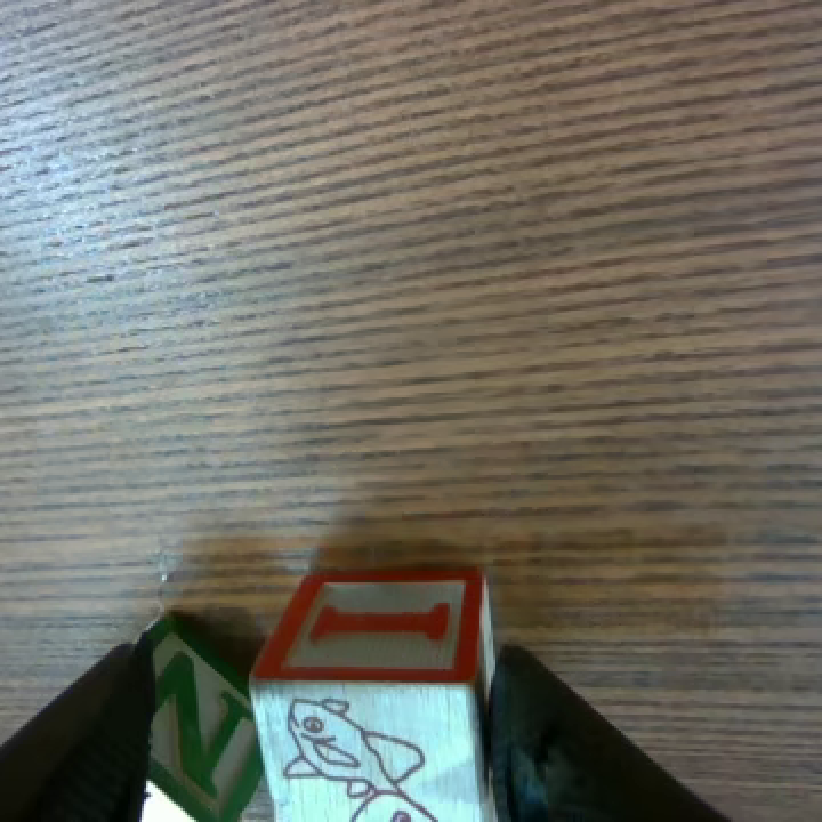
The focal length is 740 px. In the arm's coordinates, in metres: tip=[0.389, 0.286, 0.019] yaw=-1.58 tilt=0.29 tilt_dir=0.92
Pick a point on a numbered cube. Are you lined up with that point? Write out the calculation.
Numbered cube: at (371, 672)
Spot straight below the gripper: (320, 680)
Offset right in the image ~ 0.007 m
Offset up in the image ~ 0.002 m
Image right, in the arm's axes = (cos(yaw), sin(yaw)) = (cos(-1.58), sin(-1.58)) = (-0.009, -1.000)
Image up, in the arm's axes = (-sin(yaw), cos(yaw)) = (1.000, -0.009)
Move = offset right * image right + offset up * image up = 0.007 * (-0.009, -1.000) + 0.002 * (1.000, -0.009) = (0.002, -0.007) m
Target = tip + move = (0.389, 0.286) + (0.002, -0.007) = (0.391, 0.279) m
Distance to move = sqrt(0.002**2 + (-0.007)**2) = 0.007 m
Lined up (within 0.02 m)? 0.007 < 0.02, so yes
